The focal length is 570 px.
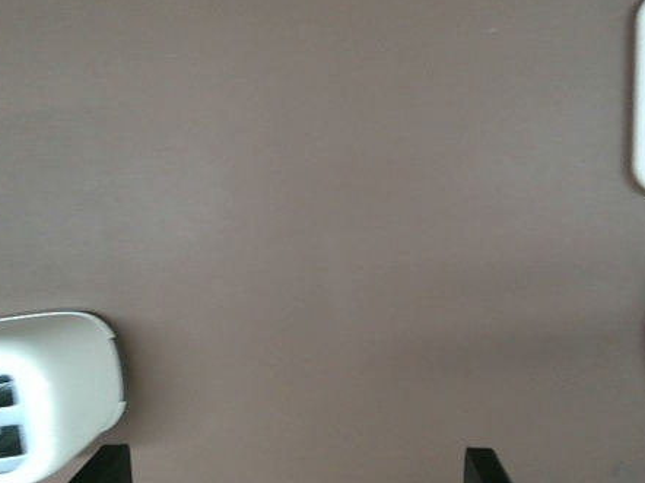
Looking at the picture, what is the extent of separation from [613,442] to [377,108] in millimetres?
462

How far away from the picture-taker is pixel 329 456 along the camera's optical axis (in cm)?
61.7

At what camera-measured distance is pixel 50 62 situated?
0.610 m

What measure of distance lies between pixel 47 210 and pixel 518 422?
567 mm

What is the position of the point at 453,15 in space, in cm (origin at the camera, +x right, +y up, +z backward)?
(14.2, 24.5, -61.9)

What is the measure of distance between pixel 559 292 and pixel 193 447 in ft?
1.446

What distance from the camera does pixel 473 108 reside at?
62.0cm

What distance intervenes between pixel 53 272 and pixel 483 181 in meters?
0.477

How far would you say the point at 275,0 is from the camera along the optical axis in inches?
24.23

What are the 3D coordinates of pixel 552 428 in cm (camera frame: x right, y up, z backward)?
(26.0, -21.1, -62.3)

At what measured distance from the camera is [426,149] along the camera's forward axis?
0.619 metres

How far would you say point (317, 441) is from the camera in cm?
61.7

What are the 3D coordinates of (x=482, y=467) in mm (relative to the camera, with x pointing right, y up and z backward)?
(39, -55, -134)

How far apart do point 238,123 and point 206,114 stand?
0.035 meters

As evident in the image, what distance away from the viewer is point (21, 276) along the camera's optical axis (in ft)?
2.002

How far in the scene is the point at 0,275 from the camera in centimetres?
61.0

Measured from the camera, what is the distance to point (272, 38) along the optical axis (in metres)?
0.615

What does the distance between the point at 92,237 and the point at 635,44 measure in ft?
2.066
